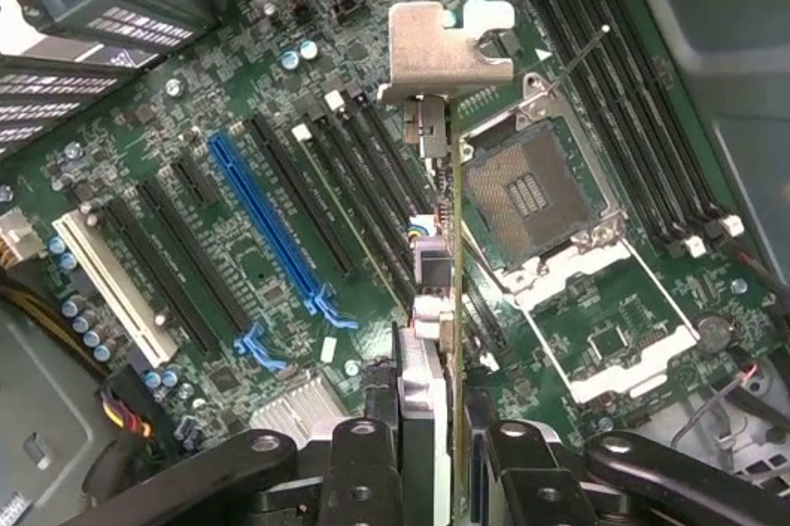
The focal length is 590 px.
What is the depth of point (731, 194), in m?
0.293
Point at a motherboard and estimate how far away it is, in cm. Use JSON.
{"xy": [231, 209], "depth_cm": 28.9}
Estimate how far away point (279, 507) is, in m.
0.097
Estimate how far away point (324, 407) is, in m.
0.303
